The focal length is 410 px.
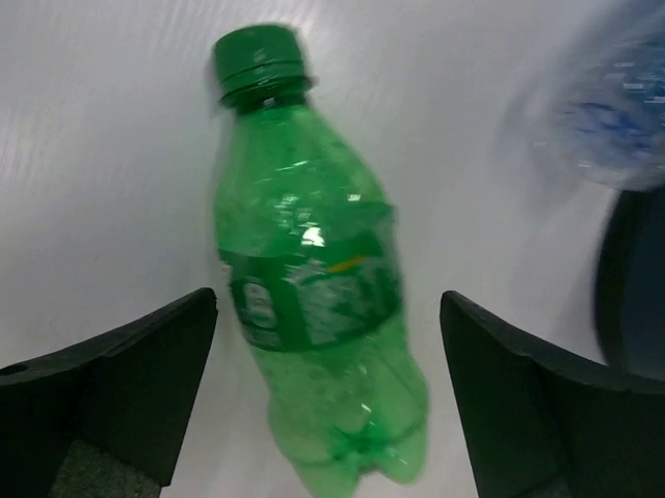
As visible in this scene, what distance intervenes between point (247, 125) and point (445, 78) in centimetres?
8.3

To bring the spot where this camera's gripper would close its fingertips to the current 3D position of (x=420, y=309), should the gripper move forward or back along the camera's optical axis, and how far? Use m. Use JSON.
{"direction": "forward", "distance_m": 0.043}

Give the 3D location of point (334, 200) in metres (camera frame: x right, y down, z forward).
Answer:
(-0.002, -0.013, 0.121)

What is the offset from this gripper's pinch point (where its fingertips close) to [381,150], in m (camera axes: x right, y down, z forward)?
(0.022, -0.057, 0.015)

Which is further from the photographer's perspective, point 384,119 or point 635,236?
point 635,236

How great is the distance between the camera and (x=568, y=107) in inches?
6.71

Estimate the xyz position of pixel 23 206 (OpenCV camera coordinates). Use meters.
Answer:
(-0.108, -0.013, 0.137)

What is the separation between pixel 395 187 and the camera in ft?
0.56

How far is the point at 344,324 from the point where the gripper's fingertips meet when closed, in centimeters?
3.0

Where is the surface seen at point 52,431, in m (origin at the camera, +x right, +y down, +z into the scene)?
(-0.048, 0.031, 0.067)

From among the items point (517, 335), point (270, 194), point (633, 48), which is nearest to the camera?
point (517, 335)

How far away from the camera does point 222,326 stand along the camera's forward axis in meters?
0.17

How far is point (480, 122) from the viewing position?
0.564 ft

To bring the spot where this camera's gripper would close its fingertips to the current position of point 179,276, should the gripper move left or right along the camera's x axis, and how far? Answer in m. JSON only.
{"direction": "left", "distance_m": 0.057}

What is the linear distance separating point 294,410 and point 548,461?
3.33 inches

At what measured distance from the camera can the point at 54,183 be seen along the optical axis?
137mm

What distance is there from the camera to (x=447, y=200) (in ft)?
0.59

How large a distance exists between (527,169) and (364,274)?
0.11 metres

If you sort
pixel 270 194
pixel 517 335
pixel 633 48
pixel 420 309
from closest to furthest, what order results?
1. pixel 517 335
2. pixel 270 194
3. pixel 633 48
4. pixel 420 309

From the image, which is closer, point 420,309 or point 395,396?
point 395,396

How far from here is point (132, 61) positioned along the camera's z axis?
0.436 feet

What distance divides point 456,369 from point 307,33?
0.410 feet

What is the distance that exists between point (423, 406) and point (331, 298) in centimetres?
6.6

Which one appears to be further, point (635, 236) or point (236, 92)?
point (635, 236)

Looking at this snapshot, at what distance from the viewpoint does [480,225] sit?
0.615 feet

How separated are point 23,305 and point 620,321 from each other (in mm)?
275

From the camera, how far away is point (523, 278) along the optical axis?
203 mm
